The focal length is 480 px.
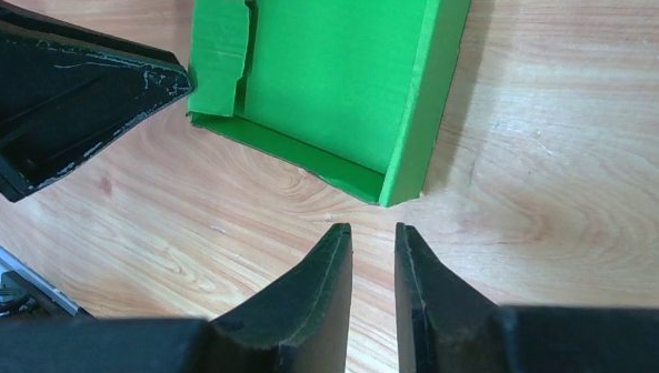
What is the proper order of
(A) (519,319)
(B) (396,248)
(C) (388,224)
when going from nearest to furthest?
1. (A) (519,319)
2. (B) (396,248)
3. (C) (388,224)

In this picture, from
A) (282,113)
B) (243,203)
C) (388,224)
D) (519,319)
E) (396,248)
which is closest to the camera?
(519,319)

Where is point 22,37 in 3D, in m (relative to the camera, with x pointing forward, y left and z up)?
(0.182, 0.111, 0.054)

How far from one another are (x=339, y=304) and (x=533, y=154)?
8.8 cm

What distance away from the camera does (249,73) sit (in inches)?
9.40

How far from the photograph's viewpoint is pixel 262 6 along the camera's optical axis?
228 mm

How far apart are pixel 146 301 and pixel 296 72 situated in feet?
0.696

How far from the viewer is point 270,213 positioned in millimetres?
245

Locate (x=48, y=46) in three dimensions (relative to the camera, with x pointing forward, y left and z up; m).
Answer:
(0.187, 0.105, 0.053)

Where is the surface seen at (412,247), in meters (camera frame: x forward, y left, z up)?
(0.117, -0.021, -0.015)

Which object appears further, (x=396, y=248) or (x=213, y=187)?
(x=213, y=187)

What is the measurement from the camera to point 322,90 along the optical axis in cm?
20.9

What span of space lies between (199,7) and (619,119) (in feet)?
0.587

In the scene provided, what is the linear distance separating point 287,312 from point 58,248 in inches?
16.48

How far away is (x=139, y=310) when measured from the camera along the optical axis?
35.1 cm

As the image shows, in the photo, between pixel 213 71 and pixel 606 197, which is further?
pixel 213 71

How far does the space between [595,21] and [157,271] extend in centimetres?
29.1

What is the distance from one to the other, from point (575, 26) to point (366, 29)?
80mm

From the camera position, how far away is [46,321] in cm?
3.7

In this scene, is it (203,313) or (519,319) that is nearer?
(519,319)

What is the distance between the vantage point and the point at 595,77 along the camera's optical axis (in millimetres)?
139

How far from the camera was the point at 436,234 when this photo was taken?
0.601ft

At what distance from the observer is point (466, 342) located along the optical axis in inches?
1.55
